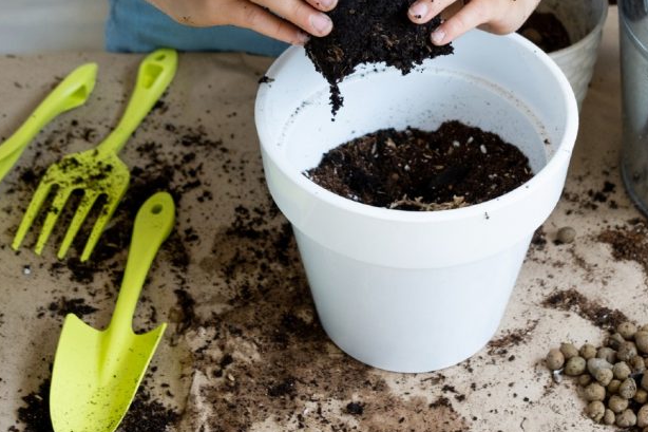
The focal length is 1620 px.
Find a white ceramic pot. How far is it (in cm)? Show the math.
Location: (415, 251)
Opposite edges: (360, 358), (476, 31)
Apparent size = √((476 - 360)² + (358 - 31)²) = 347 px
True size ≈ 22.1 cm
Distance from the camera = focal length · true size / apparent size = 1620 · 22.1 / 347 = 103.2 cm
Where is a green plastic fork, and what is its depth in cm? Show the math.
Location: (96, 168)
Opposite edges: (38, 252), (176, 53)
Apparent size = √((176 - 38)² + (252 - 53)²) = 242 px
True size ≈ 17.3 cm
Distance from the camera = focal length · true size / apparent size = 1620 · 17.3 / 242 = 115.8 cm
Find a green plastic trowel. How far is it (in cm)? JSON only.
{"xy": [110, 351], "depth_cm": 104.3}
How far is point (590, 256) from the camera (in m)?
1.146
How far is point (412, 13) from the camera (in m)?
0.952
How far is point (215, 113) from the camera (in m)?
1.236
